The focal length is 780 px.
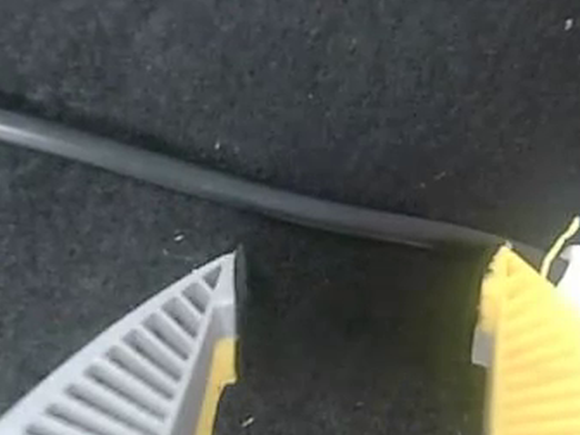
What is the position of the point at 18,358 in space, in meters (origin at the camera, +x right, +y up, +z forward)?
(-0.044, -0.022, 0.130)

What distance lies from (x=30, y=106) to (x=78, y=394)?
4.5 cm

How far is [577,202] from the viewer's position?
0.421 ft

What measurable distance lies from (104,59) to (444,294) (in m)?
0.066

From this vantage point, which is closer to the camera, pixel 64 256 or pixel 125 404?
pixel 125 404

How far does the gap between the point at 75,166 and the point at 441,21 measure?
0.197 feet

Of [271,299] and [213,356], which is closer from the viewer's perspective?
[213,356]

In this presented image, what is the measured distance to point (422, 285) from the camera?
131mm

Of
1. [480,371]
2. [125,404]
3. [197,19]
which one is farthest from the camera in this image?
[480,371]

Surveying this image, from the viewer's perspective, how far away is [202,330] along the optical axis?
4.18 inches

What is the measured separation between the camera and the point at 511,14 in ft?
0.386

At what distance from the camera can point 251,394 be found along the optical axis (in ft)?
0.446

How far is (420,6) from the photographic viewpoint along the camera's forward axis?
11.6cm

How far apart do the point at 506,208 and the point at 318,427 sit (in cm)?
5.0

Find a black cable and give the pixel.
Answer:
(52, 138)

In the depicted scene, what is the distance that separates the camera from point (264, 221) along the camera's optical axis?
0.414ft

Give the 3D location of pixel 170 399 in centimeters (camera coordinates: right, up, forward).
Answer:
(-1.4, -2.2, 9.6)

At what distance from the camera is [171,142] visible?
0.121 meters
